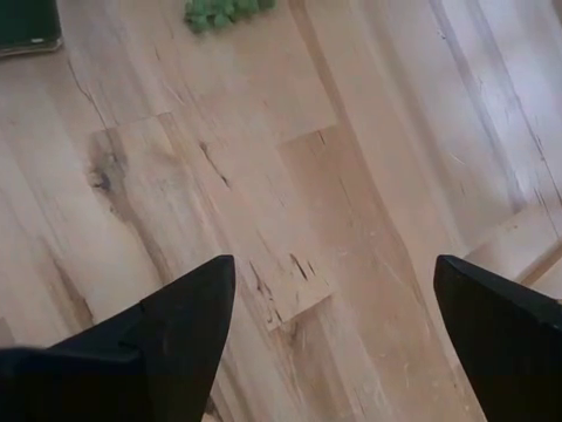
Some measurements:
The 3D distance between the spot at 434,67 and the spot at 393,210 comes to 11.1cm.
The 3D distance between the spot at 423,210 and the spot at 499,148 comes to 9.4cm.
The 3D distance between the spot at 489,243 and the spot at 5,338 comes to 26.2cm.
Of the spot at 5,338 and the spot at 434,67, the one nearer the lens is the spot at 5,338.
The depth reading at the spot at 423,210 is 22.8cm.
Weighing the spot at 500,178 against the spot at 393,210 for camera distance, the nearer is the spot at 393,210.
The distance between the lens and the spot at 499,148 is 26.7cm.
